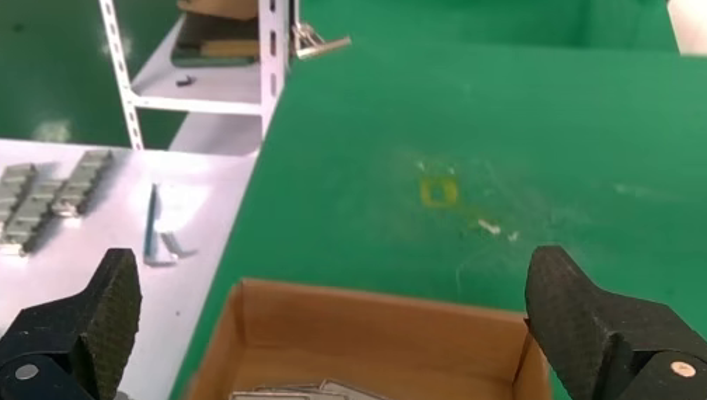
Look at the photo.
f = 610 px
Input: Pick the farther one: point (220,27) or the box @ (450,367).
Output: I think point (220,27).
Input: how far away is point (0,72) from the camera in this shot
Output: Depth: 216.5 centimetres.
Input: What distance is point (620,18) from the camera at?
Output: Maybe 120.6 centimetres.
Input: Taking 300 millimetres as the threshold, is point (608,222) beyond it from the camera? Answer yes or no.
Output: yes
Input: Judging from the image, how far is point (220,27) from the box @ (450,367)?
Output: About 163.0 centimetres, straight-line.
